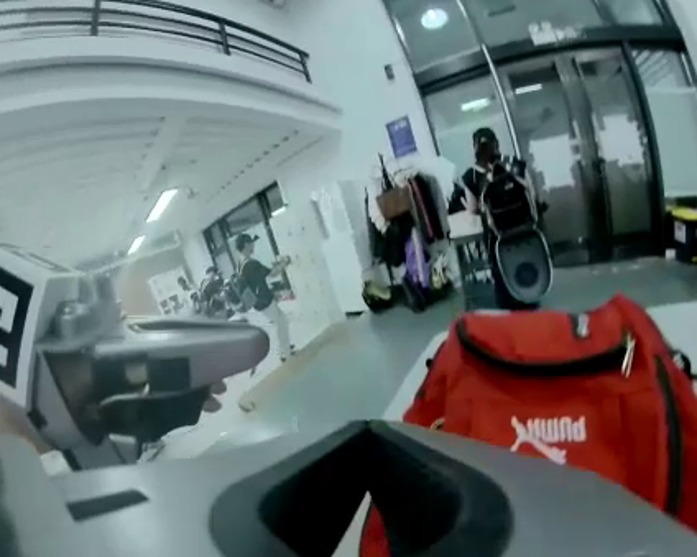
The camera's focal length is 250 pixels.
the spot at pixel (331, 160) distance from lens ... 128 inches
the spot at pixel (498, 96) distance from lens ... 88 inches
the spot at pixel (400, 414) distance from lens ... 14 inches
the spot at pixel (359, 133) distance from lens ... 116 inches
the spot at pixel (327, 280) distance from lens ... 133 inches
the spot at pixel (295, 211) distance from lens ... 131 inches
